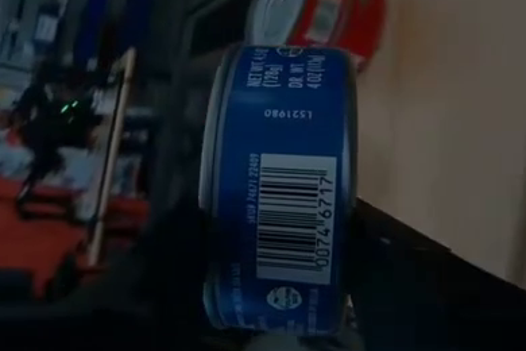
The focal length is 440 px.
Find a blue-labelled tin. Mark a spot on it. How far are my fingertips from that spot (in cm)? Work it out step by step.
Where the fingertips would meet: at (286, 216), depth ≈ 11.0 cm
Blue-labelled tin: at (277, 196), depth ≈ 9.1 cm
Forward = object depth − fingertip depth = 9.1 − 11.0 = -1.9 cm
Right of the fingertips ≈ -0.4 cm
Down from the fingertips ≈ -0.7 cm
Distance = √(forward² + right² + down²) = √((-1.9)² + (-0.4)² + (-0.7)²) = 2.1 cm
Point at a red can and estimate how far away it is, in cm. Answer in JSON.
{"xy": [318, 7], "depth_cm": 27.1}
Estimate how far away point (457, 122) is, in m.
0.225
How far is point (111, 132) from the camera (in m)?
2.426
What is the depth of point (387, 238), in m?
0.080
